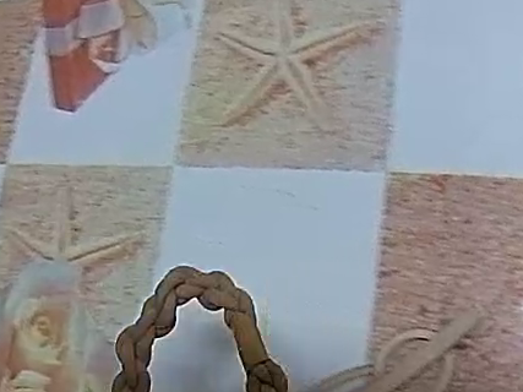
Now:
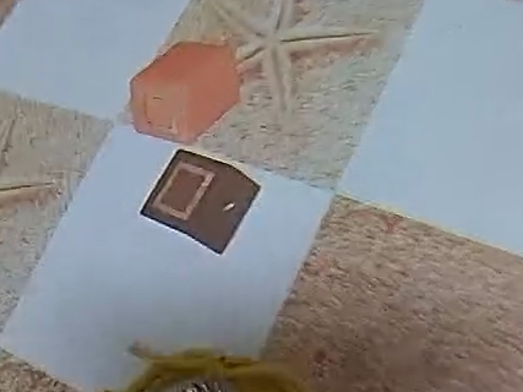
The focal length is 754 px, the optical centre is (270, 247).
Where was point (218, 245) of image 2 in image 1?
out of view
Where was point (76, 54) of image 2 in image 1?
out of view
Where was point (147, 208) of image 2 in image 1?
out of view
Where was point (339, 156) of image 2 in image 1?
out of view
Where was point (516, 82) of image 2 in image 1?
out of view
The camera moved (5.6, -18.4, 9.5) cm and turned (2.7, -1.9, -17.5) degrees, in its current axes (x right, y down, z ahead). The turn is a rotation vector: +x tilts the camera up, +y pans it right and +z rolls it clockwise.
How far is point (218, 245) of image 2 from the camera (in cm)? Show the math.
Same point in image 1: out of view, so can't triangulate
Estimated depth ≈ 17.7 cm
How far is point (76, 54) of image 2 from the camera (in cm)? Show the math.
Same point in image 1: out of view, so can't triangulate
Estimated depth ≈ 21.2 cm
